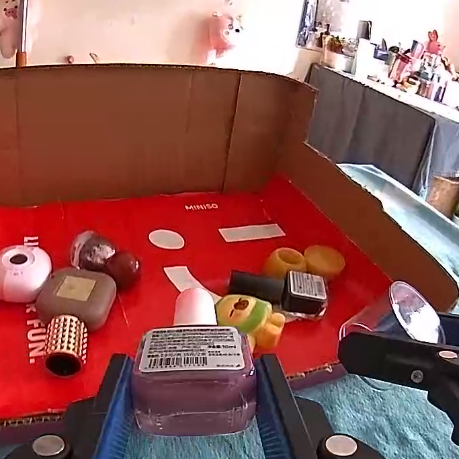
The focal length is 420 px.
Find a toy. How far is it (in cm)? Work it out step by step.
Position in the image: (253, 314)
Edges: (221, 299), (280, 337)
Span in pixels = √((280 - 221)² + (337 - 299)²) = 70 px
Actual span ≈ 4.4 cm
Distance = focal length · actual span / span in pixels = 420 · 4.4 / 70 = 26.4 cm
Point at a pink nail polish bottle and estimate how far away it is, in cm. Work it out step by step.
Position in the image: (193, 376)
Edges: (132, 380), (255, 380)
Span in pixels = 255 - 132 = 123 px
Actual span ≈ 3.3 cm
Distance = focal length · actual span / span in pixels = 420 · 3.3 / 123 = 11.3 cm
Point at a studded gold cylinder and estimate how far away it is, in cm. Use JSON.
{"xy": [66, 333], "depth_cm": 23.3}
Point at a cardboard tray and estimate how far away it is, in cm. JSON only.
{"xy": [52, 133], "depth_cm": 35.3}
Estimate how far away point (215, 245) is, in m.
0.38
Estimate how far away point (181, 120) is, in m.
0.39
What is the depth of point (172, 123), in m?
0.39
